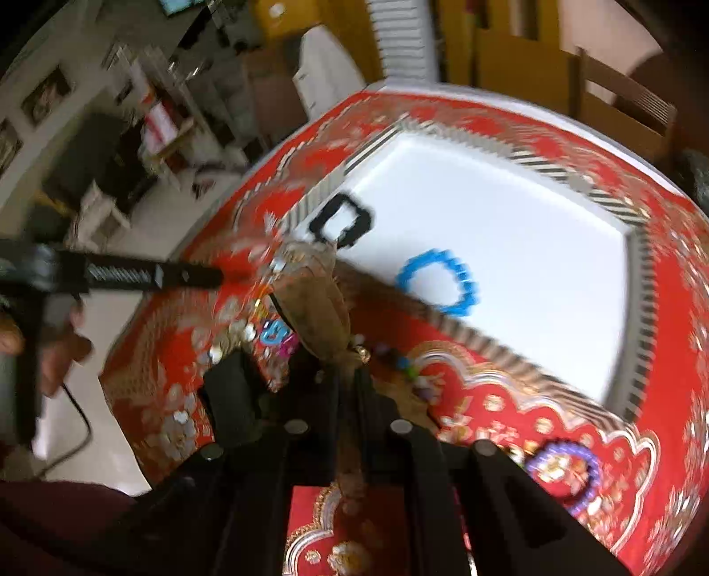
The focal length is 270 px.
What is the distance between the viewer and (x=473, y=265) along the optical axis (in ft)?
0.70

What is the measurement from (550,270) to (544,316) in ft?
0.16

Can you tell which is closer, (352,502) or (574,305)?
(352,502)

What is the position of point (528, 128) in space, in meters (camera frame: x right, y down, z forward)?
(0.290, -0.268, 0.326)

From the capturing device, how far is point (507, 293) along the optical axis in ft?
0.64

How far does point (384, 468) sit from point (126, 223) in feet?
10.57

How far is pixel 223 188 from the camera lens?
185.3cm

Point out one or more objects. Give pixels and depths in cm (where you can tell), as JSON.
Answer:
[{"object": "table", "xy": [666, 320]}, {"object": "brown gauzy bow", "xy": [317, 306], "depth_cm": 14.0}, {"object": "purple bead bracelet", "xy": [561, 473]}]

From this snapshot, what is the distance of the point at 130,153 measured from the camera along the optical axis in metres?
2.01

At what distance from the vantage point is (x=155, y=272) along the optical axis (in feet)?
0.38

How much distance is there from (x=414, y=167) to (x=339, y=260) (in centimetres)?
17.1

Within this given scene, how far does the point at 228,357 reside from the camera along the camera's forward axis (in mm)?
192

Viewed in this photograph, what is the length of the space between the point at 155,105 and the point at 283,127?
1.86m

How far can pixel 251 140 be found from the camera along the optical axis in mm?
1902

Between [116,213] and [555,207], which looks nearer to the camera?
[555,207]

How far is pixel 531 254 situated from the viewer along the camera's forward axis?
0.21 m

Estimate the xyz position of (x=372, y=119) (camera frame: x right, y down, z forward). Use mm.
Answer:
(32, -284, 395)

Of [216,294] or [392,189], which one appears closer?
[216,294]
